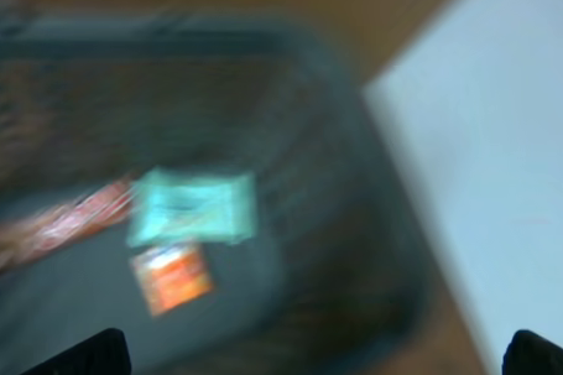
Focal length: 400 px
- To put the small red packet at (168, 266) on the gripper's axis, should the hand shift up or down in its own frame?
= down
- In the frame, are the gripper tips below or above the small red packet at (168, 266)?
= below
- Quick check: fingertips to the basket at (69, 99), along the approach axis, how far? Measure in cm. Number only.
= 24.9
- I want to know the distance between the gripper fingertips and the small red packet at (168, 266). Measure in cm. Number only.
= 42.6
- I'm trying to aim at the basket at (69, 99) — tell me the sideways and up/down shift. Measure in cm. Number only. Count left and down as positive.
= (19.2, -1.2)
